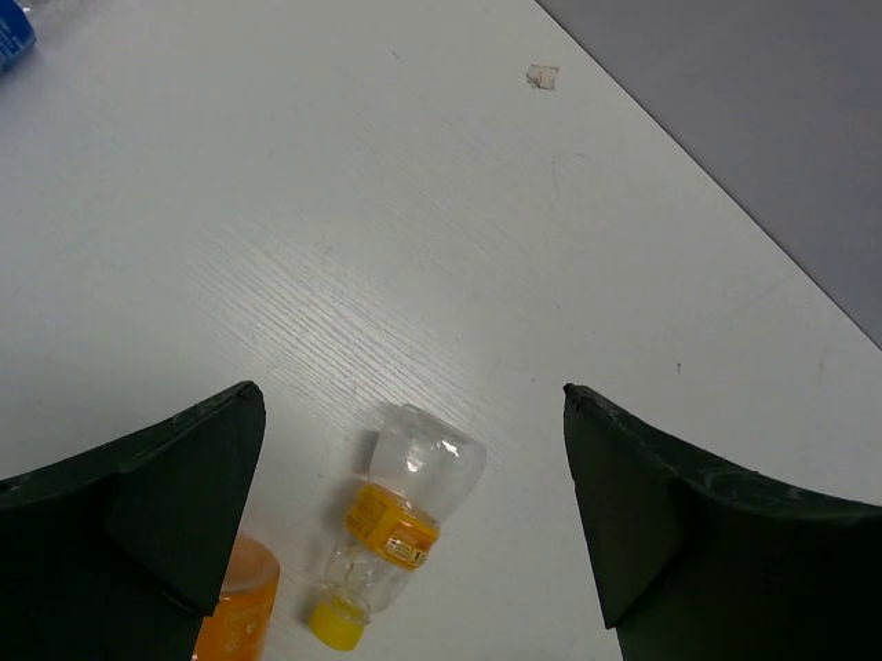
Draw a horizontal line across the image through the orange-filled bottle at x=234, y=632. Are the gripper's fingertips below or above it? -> Above
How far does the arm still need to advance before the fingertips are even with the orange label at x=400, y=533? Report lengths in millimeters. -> 26
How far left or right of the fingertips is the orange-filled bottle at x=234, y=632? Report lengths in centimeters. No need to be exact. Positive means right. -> -9
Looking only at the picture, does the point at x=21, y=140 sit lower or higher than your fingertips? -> Higher
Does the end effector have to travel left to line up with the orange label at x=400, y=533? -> Yes
